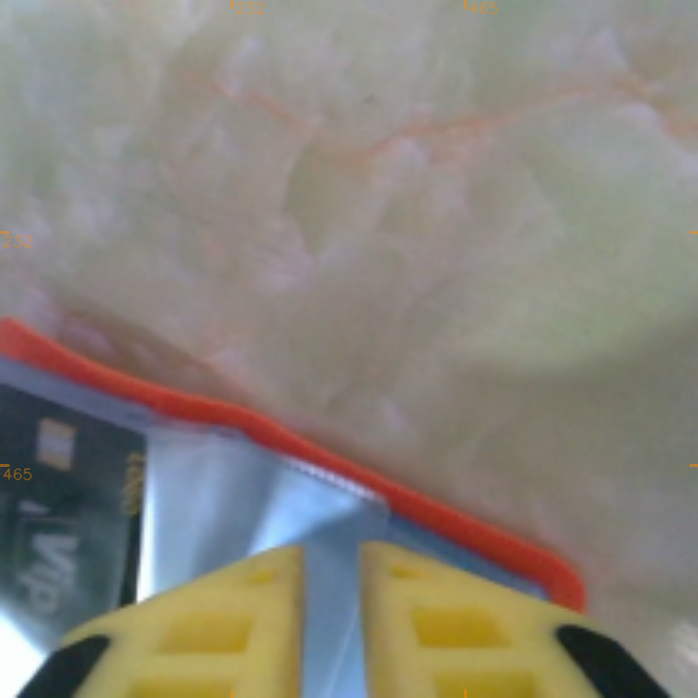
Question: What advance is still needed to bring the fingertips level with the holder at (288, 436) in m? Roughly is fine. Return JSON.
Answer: {"estimate_m": 0.03}

